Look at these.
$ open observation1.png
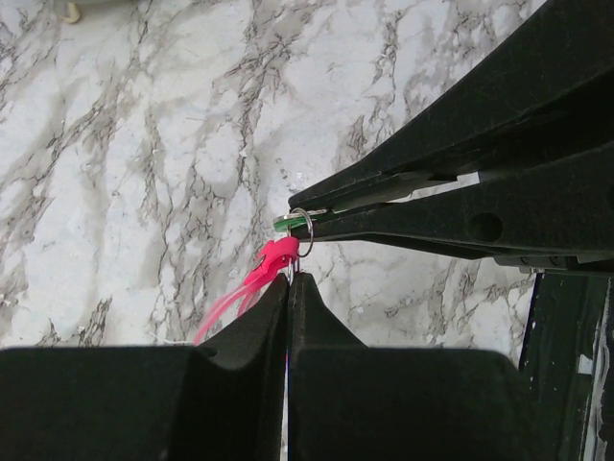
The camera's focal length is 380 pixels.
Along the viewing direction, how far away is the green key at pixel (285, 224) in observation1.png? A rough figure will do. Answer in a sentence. The green key at pixel (285, 224) in observation1.png has a depth from the camera of 15 centimeters.
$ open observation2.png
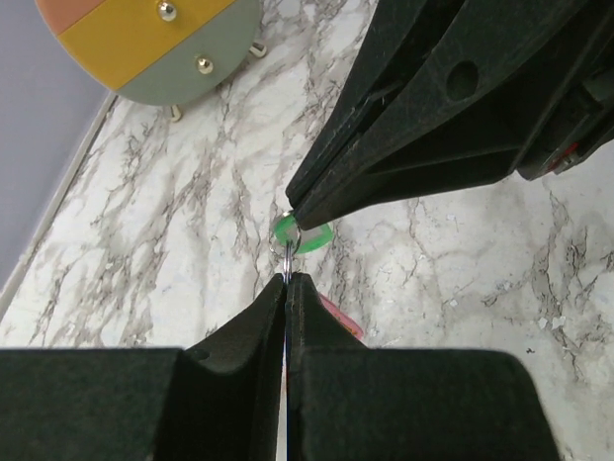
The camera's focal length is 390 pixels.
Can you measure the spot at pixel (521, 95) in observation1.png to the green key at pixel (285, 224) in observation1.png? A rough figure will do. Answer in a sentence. A string stretched from the spot at pixel (521, 95) in observation1.png to the green key at pixel (285, 224) in observation1.png would measure 9 centimeters.
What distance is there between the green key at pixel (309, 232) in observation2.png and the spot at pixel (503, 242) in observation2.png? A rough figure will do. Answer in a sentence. The actual distance between the green key at pixel (309, 232) in observation2.png and the spot at pixel (503, 242) in observation2.png is close to 25 centimeters.
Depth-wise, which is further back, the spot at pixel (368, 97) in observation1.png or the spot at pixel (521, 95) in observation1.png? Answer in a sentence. Between the spot at pixel (521, 95) in observation1.png and the spot at pixel (368, 97) in observation1.png, the one that lies farther from the camera is the spot at pixel (368, 97) in observation1.png.
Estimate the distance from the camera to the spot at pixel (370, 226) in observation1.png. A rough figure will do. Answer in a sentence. The camera's distance to the spot at pixel (370, 226) in observation1.png comes out to 12 centimeters.
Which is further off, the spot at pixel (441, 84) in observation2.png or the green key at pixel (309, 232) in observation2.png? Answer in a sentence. Between the spot at pixel (441, 84) in observation2.png and the green key at pixel (309, 232) in observation2.png, the greater distance from the camera belongs to the green key at pixel (309, 232) in observation2.png.
